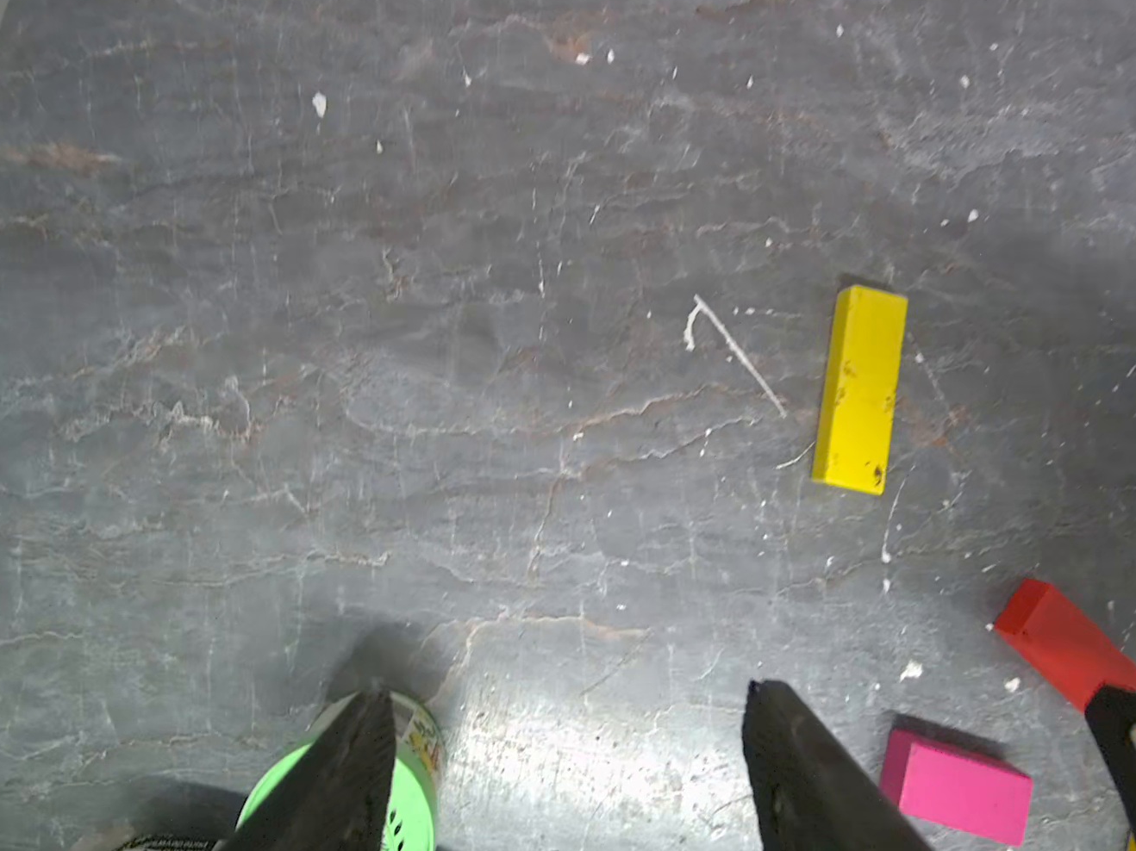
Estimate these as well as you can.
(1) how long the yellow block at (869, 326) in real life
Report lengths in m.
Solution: Somewhere around 0.089 m.
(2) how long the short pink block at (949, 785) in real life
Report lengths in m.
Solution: Somewhere around 0.064 m.
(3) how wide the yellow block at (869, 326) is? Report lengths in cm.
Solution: About 3.3 cm, judging by the image.
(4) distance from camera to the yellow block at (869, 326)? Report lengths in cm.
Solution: 27.3 cm or so.
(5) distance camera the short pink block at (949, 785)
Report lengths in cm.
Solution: 25.5 cm, roughly.
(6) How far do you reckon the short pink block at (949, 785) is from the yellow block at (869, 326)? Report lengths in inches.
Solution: Roughly 7.7 in in a straight line.
